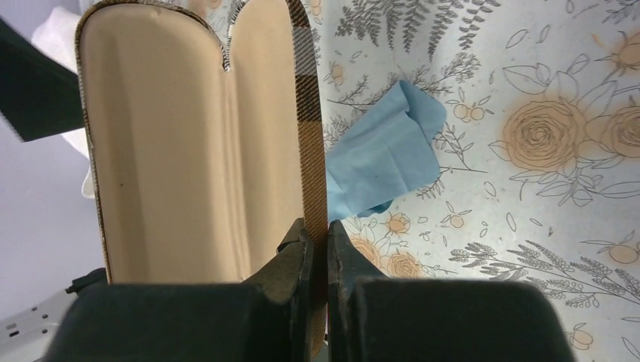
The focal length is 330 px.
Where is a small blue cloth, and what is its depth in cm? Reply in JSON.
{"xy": [383, 165], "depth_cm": 25.6}
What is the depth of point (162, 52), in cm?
14.3
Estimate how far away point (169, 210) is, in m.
0.155
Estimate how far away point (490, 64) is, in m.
0.196
